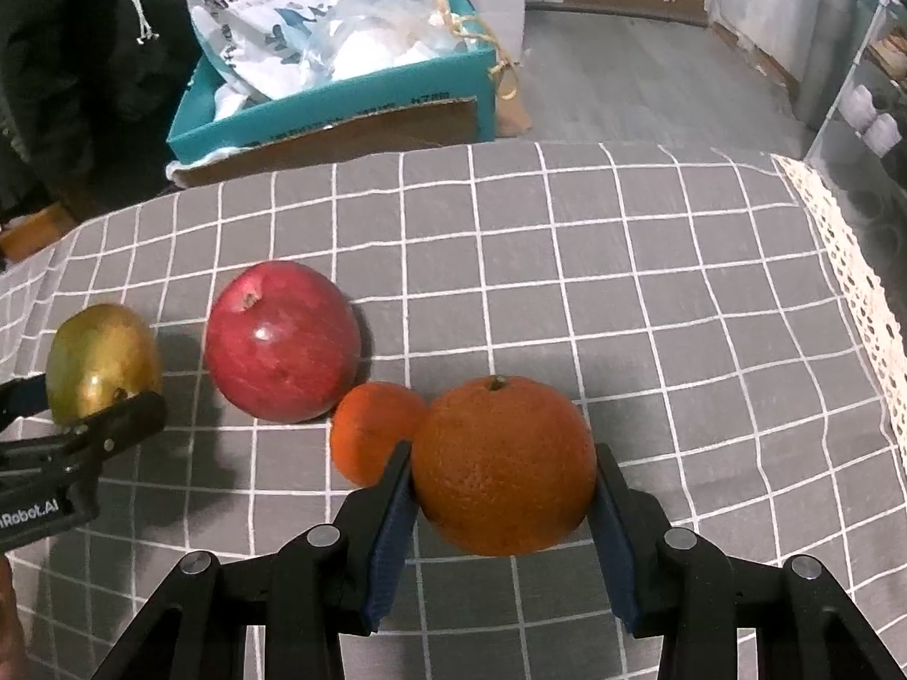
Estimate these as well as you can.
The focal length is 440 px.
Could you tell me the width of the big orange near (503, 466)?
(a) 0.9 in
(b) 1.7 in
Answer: (b) 1.7 in
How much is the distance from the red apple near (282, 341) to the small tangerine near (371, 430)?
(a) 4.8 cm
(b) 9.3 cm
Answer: (a) 4.8 cm
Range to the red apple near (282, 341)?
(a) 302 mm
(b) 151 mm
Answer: (b) 151 mm
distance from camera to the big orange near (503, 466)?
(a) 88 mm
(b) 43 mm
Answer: (a) 88 mm
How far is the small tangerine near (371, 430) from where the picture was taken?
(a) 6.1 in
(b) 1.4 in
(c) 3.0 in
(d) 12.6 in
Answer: (a) 6.1 in
